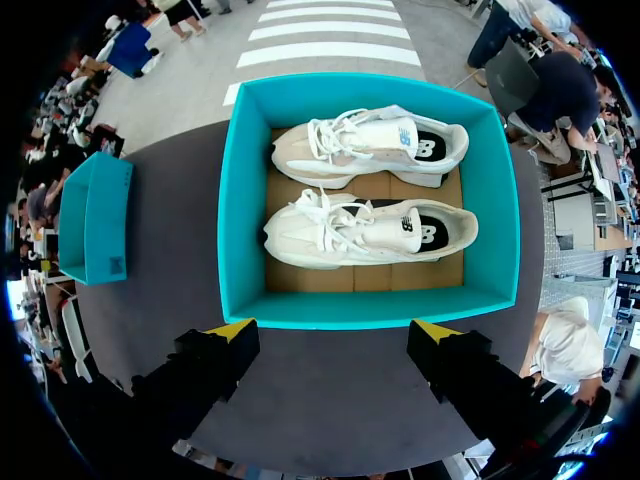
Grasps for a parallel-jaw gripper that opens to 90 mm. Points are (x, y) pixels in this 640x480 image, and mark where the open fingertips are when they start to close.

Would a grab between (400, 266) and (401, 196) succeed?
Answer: Yes

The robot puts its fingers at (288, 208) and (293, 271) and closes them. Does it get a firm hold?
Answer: No

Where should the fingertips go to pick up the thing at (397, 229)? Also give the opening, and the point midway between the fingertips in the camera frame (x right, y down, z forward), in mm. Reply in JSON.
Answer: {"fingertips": [[393, 196], [398, 266]], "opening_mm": 88, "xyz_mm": [78, -18, 256]}

